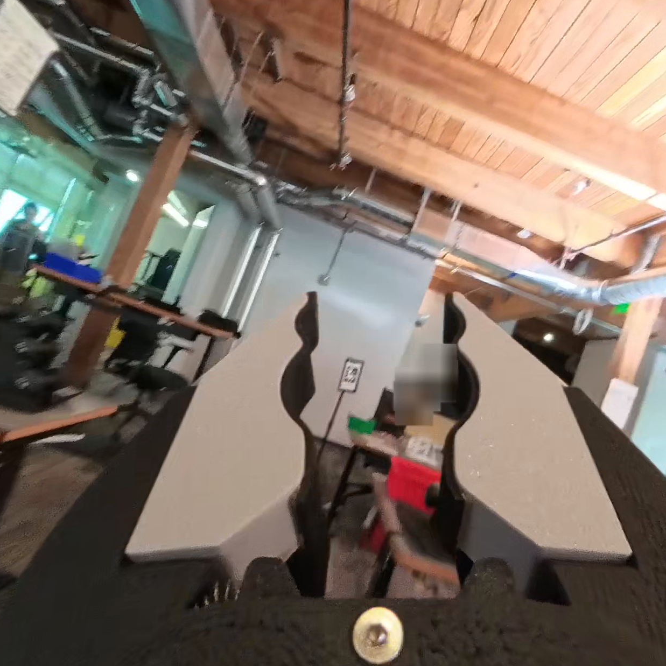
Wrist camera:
Next: point <191, 572> or point <11, 320>, which is closer to the camera?
Answer:
point <191, 572>
Of point <187, 131> and point <426, 451>, which sits deeper in the scene?
Answer:
point <187, 131>
please estimate depth for point <261, 170>
Answer:
4.82 m
distance camera point <334, 123>
Answer:
4.22 m
Depth estimate for point <119, 130>, please.
Answer:
5.03 m
